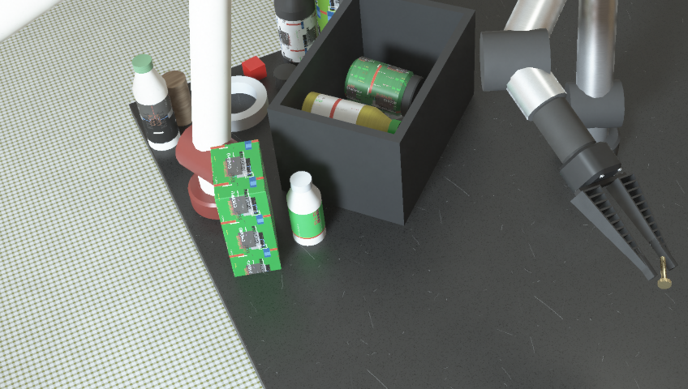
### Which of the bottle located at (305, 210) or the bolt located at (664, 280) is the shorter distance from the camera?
the bolt

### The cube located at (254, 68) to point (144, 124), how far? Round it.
0.2 meters

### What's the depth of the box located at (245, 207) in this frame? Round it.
1.4 meters

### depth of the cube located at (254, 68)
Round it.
1.7 meters

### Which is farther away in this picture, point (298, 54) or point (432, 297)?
point (298, 54)

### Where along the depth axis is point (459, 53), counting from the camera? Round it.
1.5 meters

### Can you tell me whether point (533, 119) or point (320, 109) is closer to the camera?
point (533, 119)

